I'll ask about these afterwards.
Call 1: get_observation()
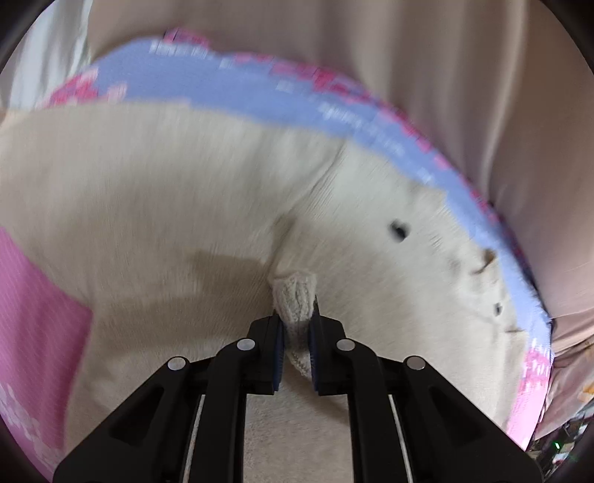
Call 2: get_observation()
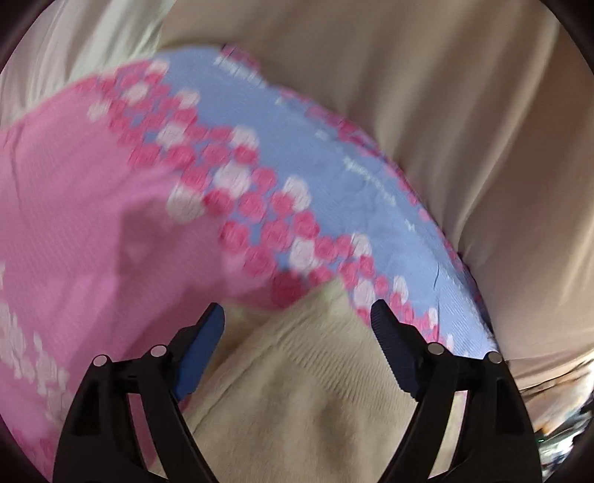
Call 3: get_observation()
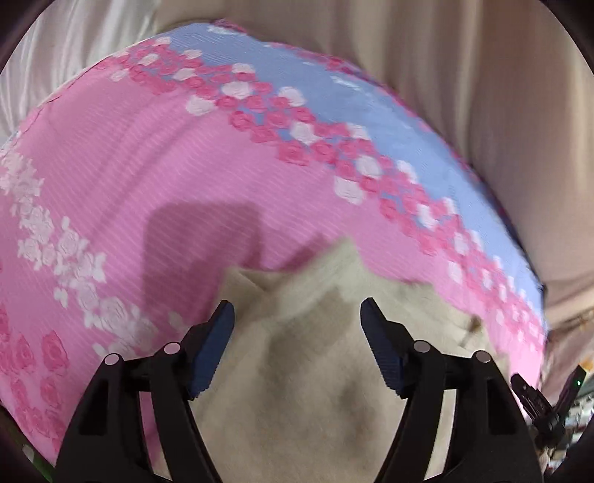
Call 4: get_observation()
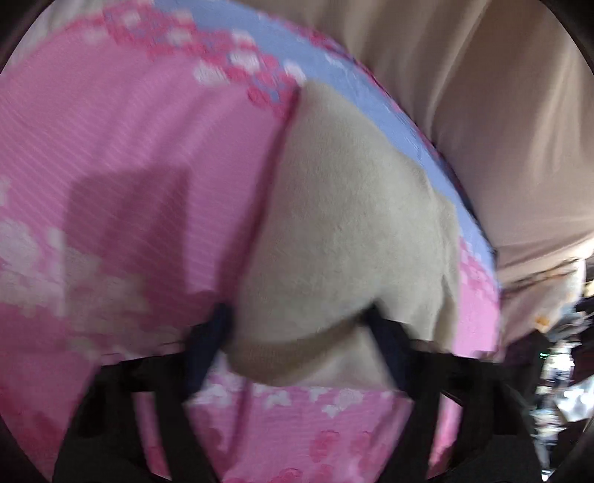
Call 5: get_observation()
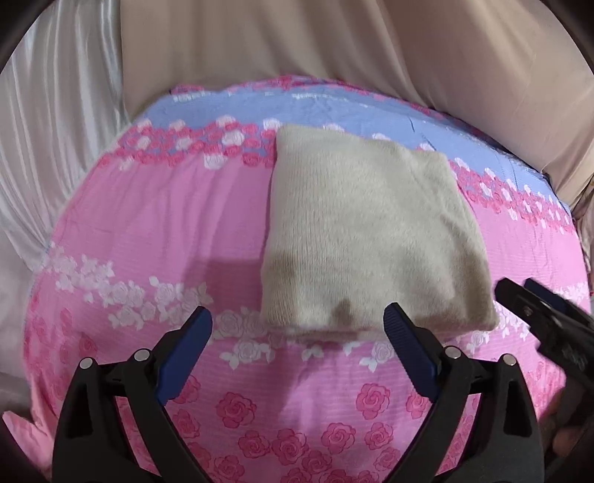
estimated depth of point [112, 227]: 0.250 m
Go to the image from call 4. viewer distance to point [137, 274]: 0.112 m
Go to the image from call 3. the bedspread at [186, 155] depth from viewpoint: 0.174 m
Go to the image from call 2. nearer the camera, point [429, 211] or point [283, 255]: Point [283, 255]
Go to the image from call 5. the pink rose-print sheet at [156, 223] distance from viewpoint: 0.259 m
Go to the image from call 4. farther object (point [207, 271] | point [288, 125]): Point [288, 125]
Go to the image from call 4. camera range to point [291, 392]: 0.146 m
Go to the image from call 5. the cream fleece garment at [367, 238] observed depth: 0.189 m
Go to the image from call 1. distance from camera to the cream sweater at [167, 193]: 0.126 m
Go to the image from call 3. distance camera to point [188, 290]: 0.143 m
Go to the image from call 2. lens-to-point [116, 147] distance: 0.152 m
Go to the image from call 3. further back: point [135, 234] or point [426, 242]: Point [426, 242]
